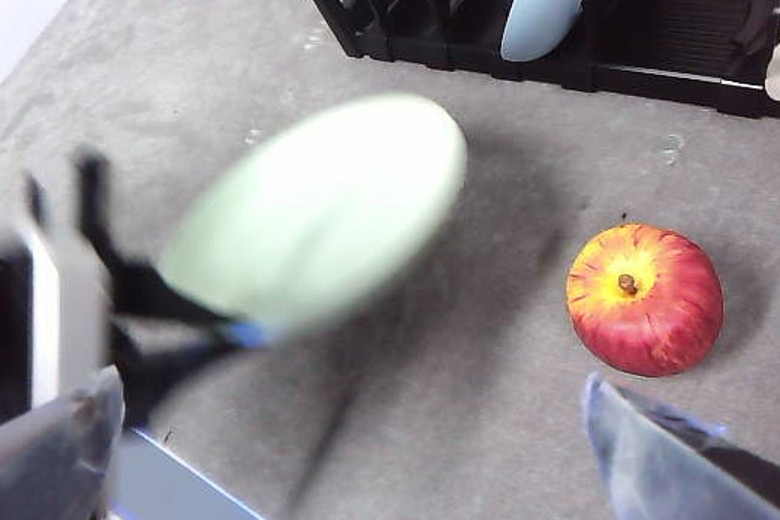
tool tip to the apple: 21.9 cm.
